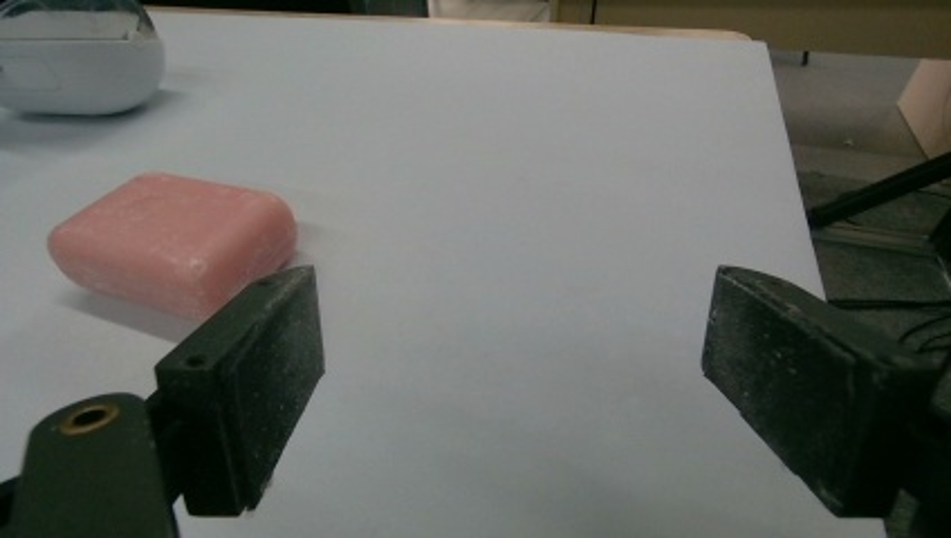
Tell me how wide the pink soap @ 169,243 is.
0.079 m
